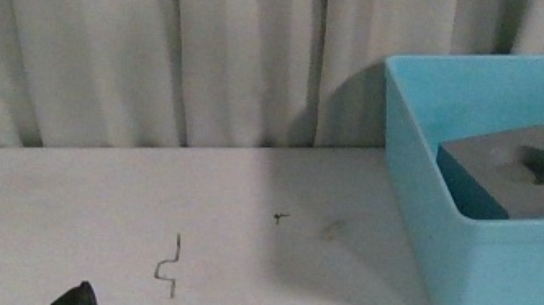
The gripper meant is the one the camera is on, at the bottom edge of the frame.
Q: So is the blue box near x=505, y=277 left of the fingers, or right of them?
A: right
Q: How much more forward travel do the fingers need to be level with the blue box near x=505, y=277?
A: around 21.9 cm
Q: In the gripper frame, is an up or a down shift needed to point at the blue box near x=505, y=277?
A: down
